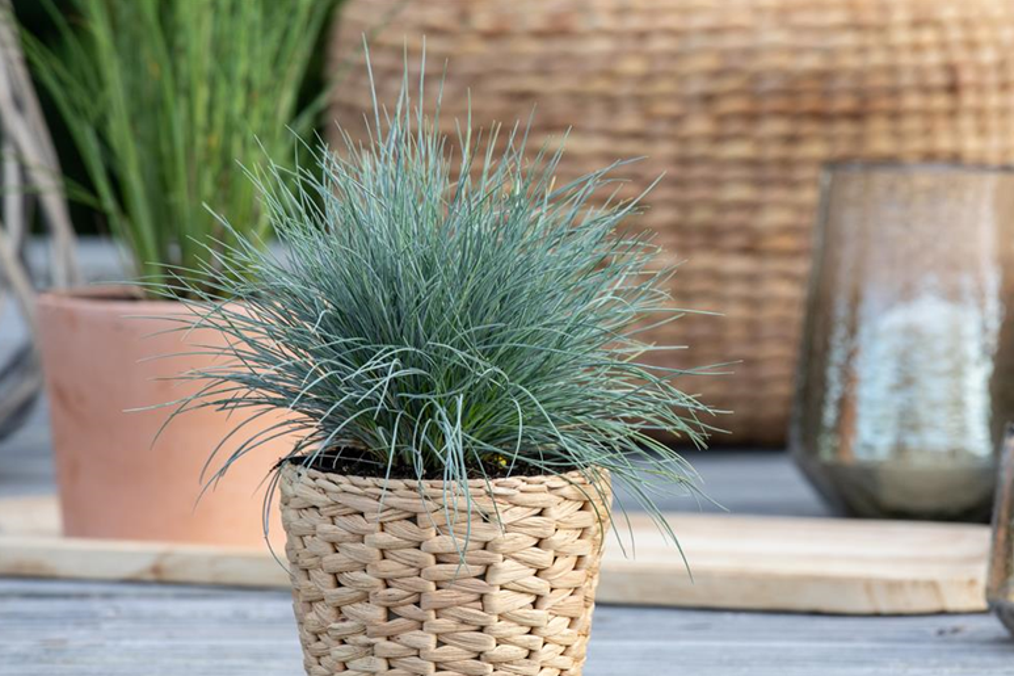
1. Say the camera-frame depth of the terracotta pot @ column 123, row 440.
144.6 centimetres
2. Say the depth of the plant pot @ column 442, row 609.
108.9 centimetres
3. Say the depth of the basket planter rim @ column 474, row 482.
108.9 centimetres
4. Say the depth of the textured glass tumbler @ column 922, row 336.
157.4 centimetres
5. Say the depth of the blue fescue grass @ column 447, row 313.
108.7 centimetres
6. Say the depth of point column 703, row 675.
128.4 centimetres
